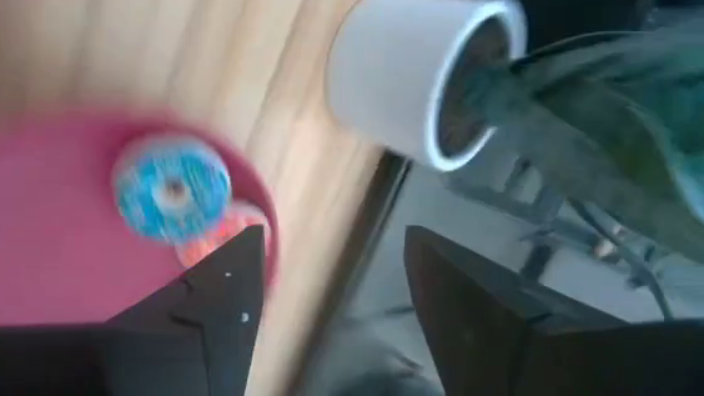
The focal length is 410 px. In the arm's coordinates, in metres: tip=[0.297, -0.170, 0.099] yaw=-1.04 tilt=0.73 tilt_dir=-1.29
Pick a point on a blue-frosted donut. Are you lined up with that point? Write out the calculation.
Blue-frosted donut: pixel (170, 191)
Spot straight below the gripper: (185, 135)
Offset right in the picture ≈ -0.012 m
Offset up in the picture ≈ -0.021 m
Picture right, in the arm's axes = (cos(yaw), sin(yaw)) = (cos(-1.04), sin(-1.04)) = (0.506, -0.862)
Picture up, in the arm's axes = (-sin(yaw), cos(yaw)) = (0.862, 0.506)
Move = offset right × picture right + offset up × picture up = -0.012 × (0.506, -0.862) + (-0.021) × (0.862, 0.506) = (-0.024, 0.000) m
New position = tip + move = (0.297, -0.170) + (-0.024, 0.000) = (0.273, -0.170) m
Distance to move = √((-0.024)² + 0.000²) = 0.024 m
Lined up (within 0.02 m)? 0.024 ≥ 0.02, so no
